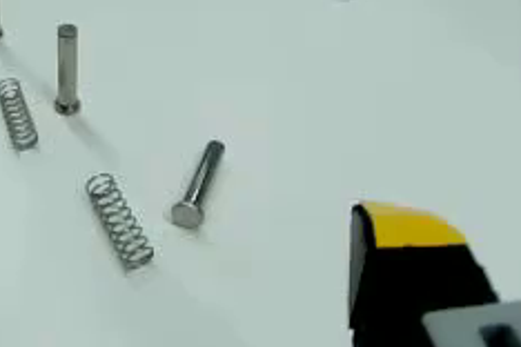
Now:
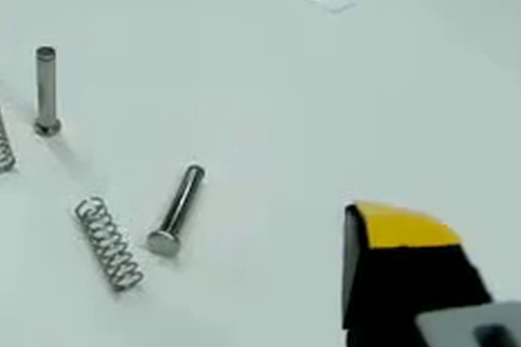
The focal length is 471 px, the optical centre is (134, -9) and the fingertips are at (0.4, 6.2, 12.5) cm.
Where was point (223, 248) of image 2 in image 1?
[238, 225]
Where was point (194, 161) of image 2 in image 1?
[214, 137]
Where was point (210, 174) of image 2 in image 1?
[228, 150]
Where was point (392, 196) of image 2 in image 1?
[397, 197]
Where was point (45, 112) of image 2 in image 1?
[65, 91]
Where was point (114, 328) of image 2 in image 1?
[122, 310]
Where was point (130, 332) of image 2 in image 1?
[137, 315]
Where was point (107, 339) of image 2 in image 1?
[114, 323]
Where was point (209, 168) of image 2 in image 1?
[227, 144]
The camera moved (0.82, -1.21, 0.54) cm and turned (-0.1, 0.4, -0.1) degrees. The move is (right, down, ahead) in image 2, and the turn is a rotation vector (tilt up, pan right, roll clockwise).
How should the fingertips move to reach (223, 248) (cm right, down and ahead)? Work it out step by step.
Match in image 1: (238, 225)
Lens distortion: too large to triangulate
Depth by eye ~ 21.0 cm
Right of the camera ~ 4.5 cm
Down from the camera ~ 13.0 cm
Offset = (right, down, depth) - fingertips = (4.5, 13.0, 21.0) - (0.4, 6.2, 12.5) = (4.1, 6.8, 8.5) cm
Would the fingertips close on that exact spot? no
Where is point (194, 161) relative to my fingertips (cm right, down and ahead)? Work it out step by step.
Match in image 1: (214, 137)
Lens distortion: small
Corrected for the turn = (214, 137) rotated by (0.1, -0.4, 0.1) degrees = (210, 136)
Shift in y = 136 - 161 = -25 px
Pixels from centre = 136 - (-9) = 145 px
Depth = (focal length * move down - pixels from centre * move ahead) / shift = (471 * (-1.21) - 145 * 0.54) / (-25) = (-569.91 - 78.3) / (-25) = -648.21 / (-25) = 25.9 cm
Right of the camera ~ 3.5 cm
Down from the camera ~ 9.9 cm
Offset = (right, down, depth) - fingertips = (3.5, 9.9, 25.9) - (0.4, 6.2, 12.5) = (3.1, 3.7, 13.4) cm
Would the fingertips close on that exact spot? no
